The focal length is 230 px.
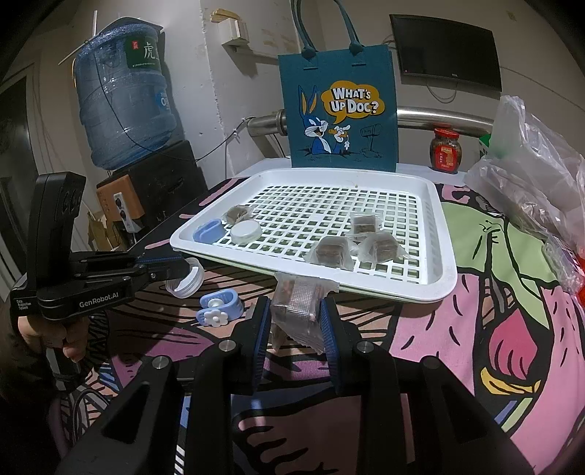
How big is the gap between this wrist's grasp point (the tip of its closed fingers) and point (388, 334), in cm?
8.4

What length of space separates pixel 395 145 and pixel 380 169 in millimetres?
67

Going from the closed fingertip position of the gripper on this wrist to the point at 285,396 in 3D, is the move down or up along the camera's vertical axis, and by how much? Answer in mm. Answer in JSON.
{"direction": "down", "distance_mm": 66}

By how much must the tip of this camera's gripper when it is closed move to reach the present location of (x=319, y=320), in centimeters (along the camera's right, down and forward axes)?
(1.3, 0.4, -1.4)

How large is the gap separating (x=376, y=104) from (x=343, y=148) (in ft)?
0.440

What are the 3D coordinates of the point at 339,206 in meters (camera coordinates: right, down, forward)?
(0.064, -0.056, 0.311)

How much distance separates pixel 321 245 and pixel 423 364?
0.155m

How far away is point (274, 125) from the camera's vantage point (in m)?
0.583

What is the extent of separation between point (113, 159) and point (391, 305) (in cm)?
62.7

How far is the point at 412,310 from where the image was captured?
167 millimetres

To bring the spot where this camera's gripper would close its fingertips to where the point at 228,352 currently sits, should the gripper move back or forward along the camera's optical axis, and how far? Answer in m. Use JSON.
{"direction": "back", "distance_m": 0.057}

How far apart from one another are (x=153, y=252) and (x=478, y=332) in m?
0.419

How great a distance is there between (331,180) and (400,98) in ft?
4.418

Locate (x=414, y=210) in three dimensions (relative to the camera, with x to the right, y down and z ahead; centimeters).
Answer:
(16.6, -4.8, 27.8)

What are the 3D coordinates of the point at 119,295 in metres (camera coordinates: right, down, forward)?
(-0.125, 0.036, 0.122)

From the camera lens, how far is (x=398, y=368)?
6.9cm

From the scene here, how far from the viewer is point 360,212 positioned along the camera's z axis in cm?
28.9

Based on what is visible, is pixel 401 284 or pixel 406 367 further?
pixel 401 284

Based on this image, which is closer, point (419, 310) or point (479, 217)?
point (419, 310)

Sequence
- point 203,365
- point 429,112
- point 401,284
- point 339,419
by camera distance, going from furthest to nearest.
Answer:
point 429,112 > point 401,284 > point 339,419 > point 203,365

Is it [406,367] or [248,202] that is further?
[248,202]

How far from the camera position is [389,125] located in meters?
0.395

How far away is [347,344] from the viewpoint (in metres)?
0.080

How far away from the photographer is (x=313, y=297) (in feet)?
0.396

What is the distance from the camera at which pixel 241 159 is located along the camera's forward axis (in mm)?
618

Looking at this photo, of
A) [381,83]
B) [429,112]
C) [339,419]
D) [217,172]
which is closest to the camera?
[339,419]

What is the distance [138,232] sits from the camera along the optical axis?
46.1 cm
